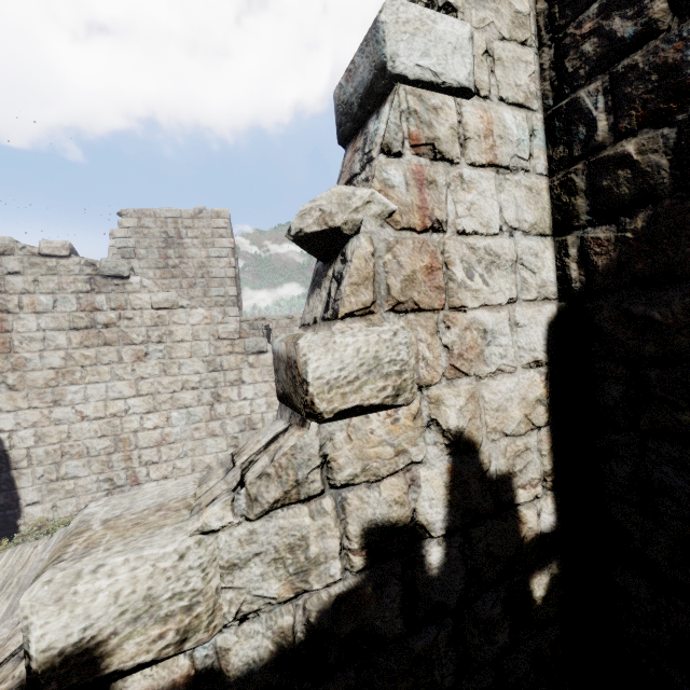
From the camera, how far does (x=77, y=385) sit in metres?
8.91

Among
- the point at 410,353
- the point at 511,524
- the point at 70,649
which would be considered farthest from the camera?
the point at 511,524

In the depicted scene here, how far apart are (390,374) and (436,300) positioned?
0.58 m

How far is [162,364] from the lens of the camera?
9.70 metres

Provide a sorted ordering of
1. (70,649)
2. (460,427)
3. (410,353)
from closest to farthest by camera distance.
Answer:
(70,649) → (410,353) → (460,427)

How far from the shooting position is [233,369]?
1048 centimetres

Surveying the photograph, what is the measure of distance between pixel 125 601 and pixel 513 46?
4.02 m

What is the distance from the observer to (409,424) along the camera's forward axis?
2061 millimetres

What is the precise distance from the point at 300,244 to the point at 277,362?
2.63 feet

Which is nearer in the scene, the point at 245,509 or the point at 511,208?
the point at 245,509

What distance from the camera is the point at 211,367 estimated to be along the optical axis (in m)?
10.2

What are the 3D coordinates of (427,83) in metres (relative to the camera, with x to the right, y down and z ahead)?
(0.52, -1.64, 2.16)

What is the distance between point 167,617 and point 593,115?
12.2 feet

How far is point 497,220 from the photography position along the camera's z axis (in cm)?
241

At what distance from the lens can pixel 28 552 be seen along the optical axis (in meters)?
5.39

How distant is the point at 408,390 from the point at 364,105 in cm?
194

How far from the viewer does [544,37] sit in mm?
2570

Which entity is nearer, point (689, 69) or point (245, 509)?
point (245, 509)

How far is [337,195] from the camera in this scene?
2.08 m

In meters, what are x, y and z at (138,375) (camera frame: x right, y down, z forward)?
(-5.66, 0.84, 9.46)

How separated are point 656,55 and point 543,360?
191cm

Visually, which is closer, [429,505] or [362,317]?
[362,317]

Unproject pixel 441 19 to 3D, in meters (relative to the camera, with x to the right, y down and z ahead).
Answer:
(0.61, -2.05, 2.17)
